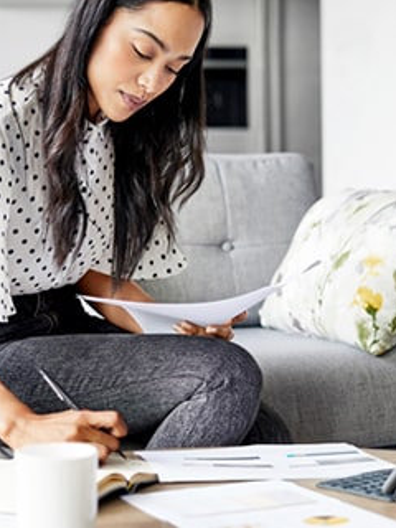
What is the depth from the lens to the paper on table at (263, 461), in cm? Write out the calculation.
Opposite edges: (144, 465), (379, 458)
True size across the view: about 27.0 cm
Apparent size = sqrt((379 - 144)^2 + (465 - 458)^2) = 235 px
Focal length: about 1190 px
Depth = focal length * true size / apparent size = 1190 * 27.0 / 235 = 136.7 cm
